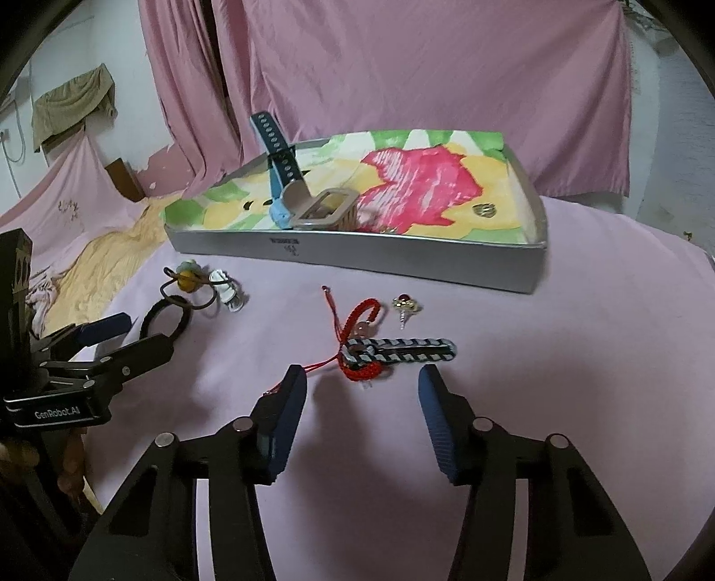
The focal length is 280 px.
How far from the camera would you say the braided clip near (401,350) is? Give it in metres.
Answer:
Roughly 0.135 metres from the viewpoint.
what's the real distance the point at (532,442) to the tray near (401,267)
Give it in metres.
Answer:
It's about 0.124 metres.
Kindly provide the distance between the point at (301,161) and the small earring near (405,306). Give it in metres.
Answer:
I get 0.323 metres.
Estimate how far from the lens the tray near (401,267) is. Give it in metres.
Answer:
The camera is 0.167 metres from the tray near (401,267).
